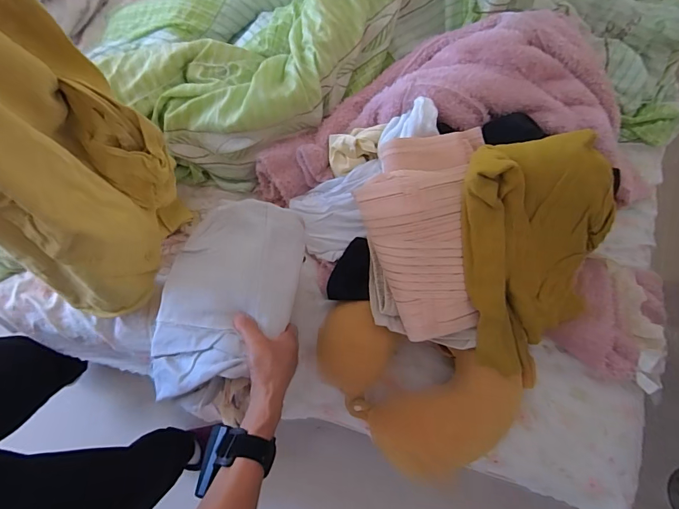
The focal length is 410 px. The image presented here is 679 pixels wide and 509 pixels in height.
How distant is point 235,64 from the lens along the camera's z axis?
0.714 meters

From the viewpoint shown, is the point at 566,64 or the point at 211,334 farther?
the point at 566,64

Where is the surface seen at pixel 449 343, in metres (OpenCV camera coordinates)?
(0.160, 0.129, 0.592)

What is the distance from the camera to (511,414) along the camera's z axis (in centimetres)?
54.8

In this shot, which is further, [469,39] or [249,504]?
[469,39]

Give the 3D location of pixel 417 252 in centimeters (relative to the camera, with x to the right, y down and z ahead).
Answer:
(10.4, -0.3, 54.9)

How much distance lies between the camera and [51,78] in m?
0.456

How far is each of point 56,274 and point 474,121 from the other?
645 mm

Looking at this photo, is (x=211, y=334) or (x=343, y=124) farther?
(x=343, y=124)

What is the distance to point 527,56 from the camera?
668 millimetres

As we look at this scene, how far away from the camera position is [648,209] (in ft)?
2.576

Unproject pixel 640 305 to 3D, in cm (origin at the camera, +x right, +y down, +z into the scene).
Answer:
(49.5, 8.4, 67.2)

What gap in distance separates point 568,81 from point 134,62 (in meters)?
0.745

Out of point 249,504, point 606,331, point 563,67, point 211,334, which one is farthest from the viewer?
point 563,67

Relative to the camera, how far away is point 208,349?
19.19 inches

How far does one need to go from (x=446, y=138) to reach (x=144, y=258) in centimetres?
46.9

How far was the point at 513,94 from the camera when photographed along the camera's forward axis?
664mm

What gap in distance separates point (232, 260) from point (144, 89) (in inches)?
14.67

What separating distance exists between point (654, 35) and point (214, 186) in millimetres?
922

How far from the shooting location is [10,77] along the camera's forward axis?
0.417 metres

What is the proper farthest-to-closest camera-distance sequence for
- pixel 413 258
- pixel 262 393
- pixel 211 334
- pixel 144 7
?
1. pixel 144 7
2. pixel 413 258
3. pixel 211 334
4. pixel 262 393

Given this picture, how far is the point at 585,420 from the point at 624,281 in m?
0.237

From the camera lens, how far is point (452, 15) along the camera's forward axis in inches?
30.84
